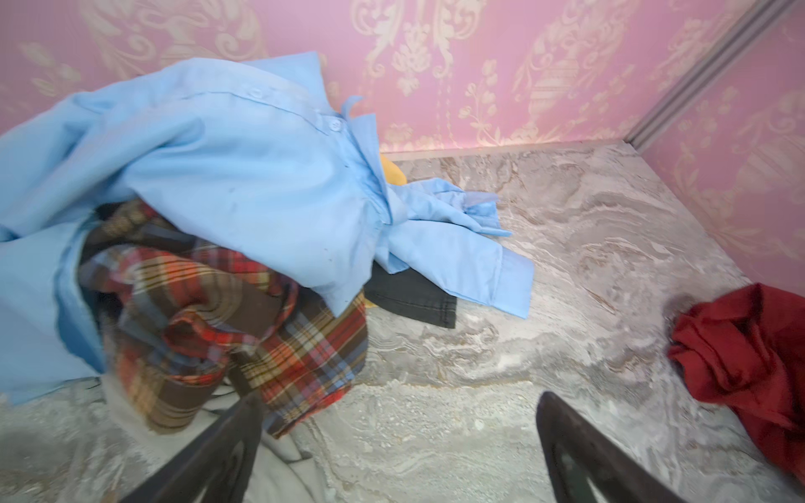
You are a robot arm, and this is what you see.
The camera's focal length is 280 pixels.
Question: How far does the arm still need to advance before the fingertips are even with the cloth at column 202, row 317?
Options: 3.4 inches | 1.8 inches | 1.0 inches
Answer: 3.4 inches

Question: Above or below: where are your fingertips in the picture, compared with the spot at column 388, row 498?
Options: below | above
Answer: above

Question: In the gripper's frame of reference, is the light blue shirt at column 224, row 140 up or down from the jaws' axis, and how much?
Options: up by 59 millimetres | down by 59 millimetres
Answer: up by 59 millimetres

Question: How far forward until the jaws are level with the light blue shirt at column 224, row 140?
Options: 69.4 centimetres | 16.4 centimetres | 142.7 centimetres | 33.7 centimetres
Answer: 16.4 centimetres

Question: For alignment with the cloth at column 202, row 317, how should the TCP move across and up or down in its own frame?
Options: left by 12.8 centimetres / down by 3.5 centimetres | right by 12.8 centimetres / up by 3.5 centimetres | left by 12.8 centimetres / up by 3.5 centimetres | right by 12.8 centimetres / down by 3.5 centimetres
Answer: left by 12.8 centimetres / down by 3.5 centimetres

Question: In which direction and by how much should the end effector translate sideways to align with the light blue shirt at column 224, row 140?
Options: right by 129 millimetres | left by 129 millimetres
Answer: left by 129 millimetres

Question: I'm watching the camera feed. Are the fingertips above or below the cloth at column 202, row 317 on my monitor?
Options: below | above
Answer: below

